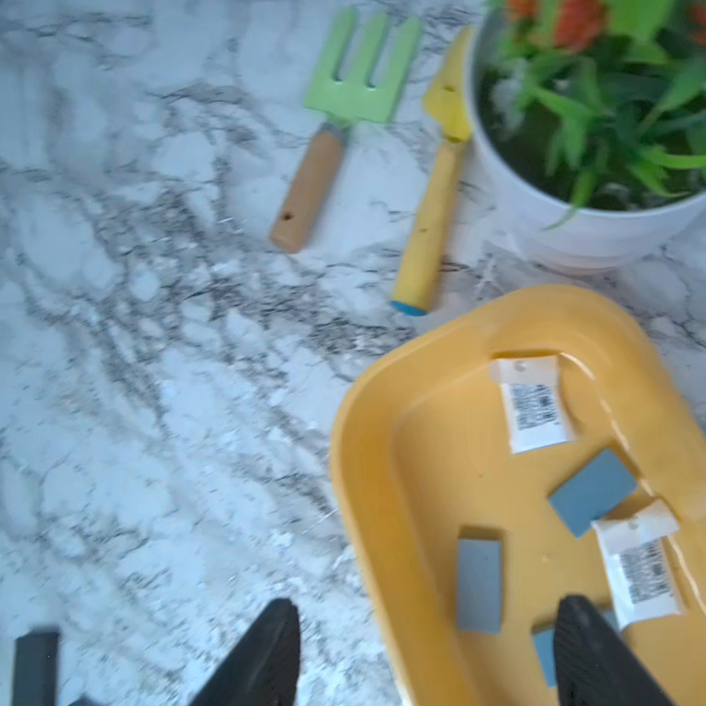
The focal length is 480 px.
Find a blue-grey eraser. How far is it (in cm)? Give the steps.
Position in the image: (598, 488)
Opposite edges: (560, 519), (625, 465)
Size in pixels = √((625 − 560)² + (519 − 465)²) = 85 px
Real size ≈ 4.5 cm
Depth = focal length × real size / size in pixels = 480 × 4.5 / 85 = 25.4 cm
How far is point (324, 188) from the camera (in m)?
0.330
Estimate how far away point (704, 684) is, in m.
0.246
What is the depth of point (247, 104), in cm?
37.1
